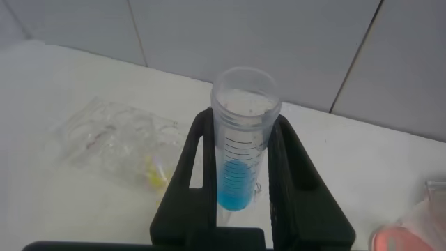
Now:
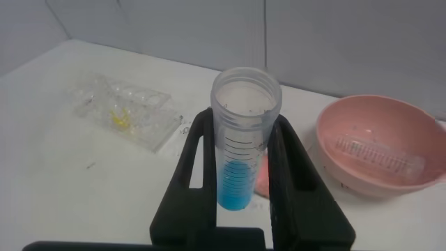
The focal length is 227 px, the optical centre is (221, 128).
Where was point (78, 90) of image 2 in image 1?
[61, 118]
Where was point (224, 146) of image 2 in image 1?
moved
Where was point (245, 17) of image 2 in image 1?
[333, 35]
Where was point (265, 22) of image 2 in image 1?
[361, 45]
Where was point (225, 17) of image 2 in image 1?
[300, 33]
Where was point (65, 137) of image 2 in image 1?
[57, 201]
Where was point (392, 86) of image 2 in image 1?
out of view
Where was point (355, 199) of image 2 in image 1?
out of view
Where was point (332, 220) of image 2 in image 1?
on the gripper
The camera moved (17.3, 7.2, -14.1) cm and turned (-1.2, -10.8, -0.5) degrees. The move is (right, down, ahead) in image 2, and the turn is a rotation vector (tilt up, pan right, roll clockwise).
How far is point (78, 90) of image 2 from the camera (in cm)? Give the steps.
Same point in image 1: (61, 118)
Lens distortion: small
Without the rotation = (61, 118) rotated by (1.2, 10.8, 0.5) degrees = (118, 113)
Shift in x = 118 - 78 = 40 px
Pixels from centre = 118 - 221 = -103 px
Depth = (focal length * move right - pixels from centre * move ahead) / shift = (227 * 17.3 - (-103) * (-14.1)) / 40 = (3927.1 - 1452.3) / 40 = 2474.8 / 40 = 61.9 cm
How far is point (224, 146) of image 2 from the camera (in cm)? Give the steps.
Same point in image 1: it moved, so can't triangulate
Depth by eye ~ 11.7 cm
